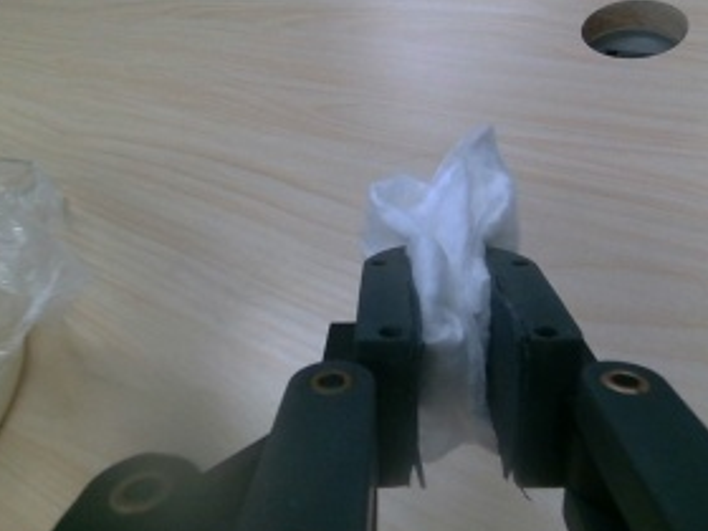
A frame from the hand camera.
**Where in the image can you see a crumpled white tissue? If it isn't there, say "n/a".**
(451, 244)

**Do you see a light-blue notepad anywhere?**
No.

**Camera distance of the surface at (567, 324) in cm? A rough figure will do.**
The distance from the camera to the surface at (567, 324) is 8 cm.

